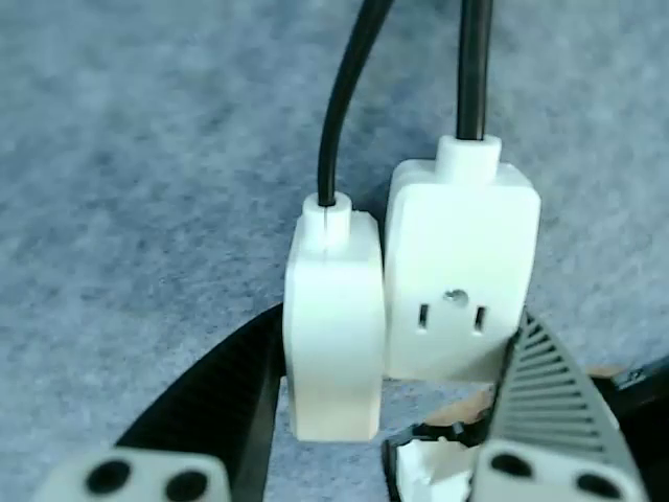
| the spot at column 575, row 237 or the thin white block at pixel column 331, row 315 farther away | The spot at column 575, row 237 |
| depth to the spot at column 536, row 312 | 0.163 m |
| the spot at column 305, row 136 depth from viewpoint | 0.100 m |
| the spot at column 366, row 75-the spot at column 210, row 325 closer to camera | The spot at column 366, row 75 |
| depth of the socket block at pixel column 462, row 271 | 0.098 m |
